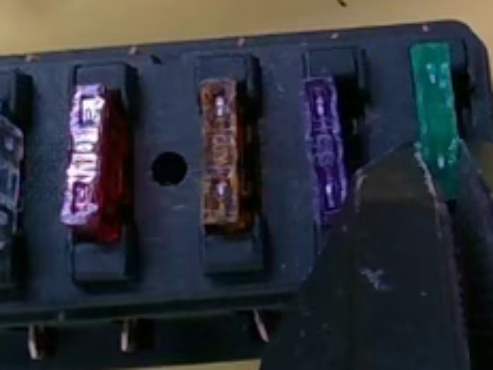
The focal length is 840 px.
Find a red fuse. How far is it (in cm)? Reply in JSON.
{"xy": [99, 131], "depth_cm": 11.2}
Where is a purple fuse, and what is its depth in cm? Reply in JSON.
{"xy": [321, 95], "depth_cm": 11.4}
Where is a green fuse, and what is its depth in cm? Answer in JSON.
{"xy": [432, 58], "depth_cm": 10.5}
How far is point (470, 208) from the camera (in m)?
0.084
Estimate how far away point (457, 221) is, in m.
0.088
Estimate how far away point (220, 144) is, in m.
0.113
